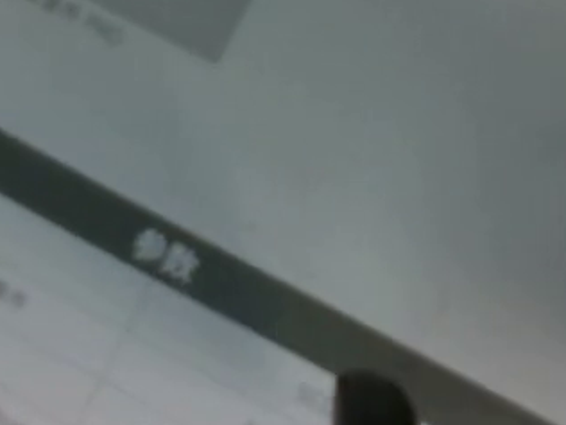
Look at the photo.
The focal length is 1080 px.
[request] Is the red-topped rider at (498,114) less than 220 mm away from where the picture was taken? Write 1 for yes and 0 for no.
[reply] No red-topped rider in view.
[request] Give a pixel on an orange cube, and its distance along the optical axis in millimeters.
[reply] Orange cube not visible.
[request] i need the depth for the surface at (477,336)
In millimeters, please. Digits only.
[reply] 140
